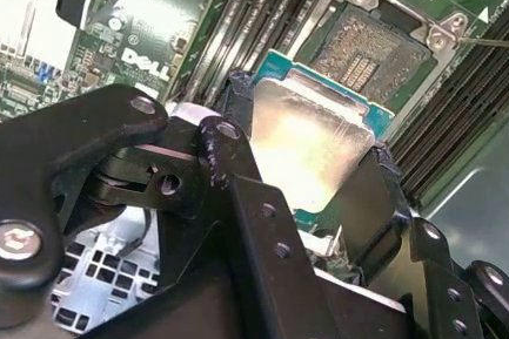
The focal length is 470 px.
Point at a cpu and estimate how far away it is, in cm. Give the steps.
Location: (300, 130)
Edges: (253, 94), (353, 169)
Size in the image = sqrt((353 - 253)^2 + (169 - 94)^2) = 125 px
True size ≈ 4.1 cm
Depth = focal length * true size / size in the image = 470 * 4.1 / 125 = 15.4 cm
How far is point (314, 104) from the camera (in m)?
0.14
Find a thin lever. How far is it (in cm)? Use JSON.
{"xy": [507, 43], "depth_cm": 23.4}
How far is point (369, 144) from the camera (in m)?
0.15
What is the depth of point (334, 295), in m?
0.09
